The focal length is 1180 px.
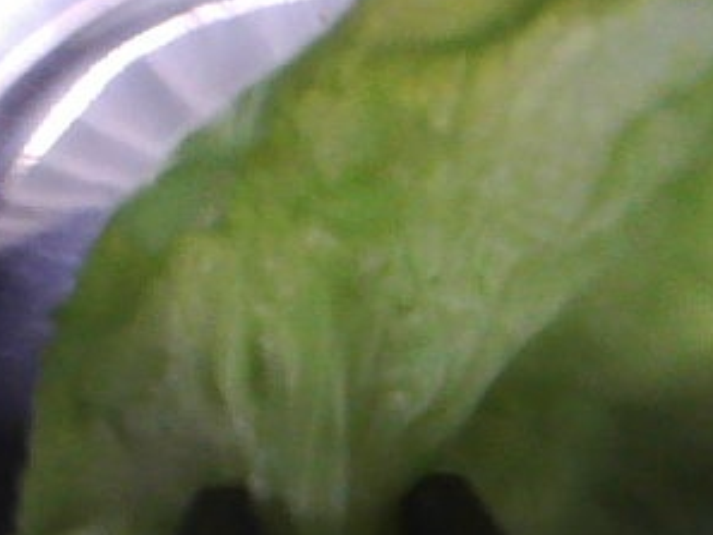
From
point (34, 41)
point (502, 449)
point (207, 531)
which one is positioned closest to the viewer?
point (207, 531)

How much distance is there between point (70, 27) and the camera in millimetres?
146

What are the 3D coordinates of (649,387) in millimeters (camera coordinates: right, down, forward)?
(33, 14, 135)

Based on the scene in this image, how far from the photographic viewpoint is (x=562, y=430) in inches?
5.17

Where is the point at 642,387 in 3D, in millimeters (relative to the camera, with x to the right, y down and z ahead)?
(32, 14, 135)

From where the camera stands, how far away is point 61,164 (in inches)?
5.80

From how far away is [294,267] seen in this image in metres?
0.11

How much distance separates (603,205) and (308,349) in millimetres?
32

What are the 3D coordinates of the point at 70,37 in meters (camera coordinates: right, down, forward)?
(-0.035, -0.029, 0.146)

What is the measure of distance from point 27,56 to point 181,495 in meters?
0.06

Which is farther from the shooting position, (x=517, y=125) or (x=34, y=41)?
(x=34, y=41)

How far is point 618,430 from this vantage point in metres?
0.13

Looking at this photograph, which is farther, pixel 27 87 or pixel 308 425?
pixel 27 87

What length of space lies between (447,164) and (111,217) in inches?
1.48

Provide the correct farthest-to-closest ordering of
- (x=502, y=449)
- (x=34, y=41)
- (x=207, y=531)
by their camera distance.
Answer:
(x=34, y=41) > (x=502, y=449) > (x=207, y=531)

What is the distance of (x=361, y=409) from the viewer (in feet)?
0.36

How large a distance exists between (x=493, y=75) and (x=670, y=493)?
0.06m

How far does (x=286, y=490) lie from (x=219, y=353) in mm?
14

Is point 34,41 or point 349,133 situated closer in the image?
point 349,133

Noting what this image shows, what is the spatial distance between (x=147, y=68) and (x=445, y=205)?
0.05 meters

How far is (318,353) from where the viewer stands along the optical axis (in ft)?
0.36

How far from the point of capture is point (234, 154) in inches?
4.62

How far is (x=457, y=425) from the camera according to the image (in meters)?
0.11
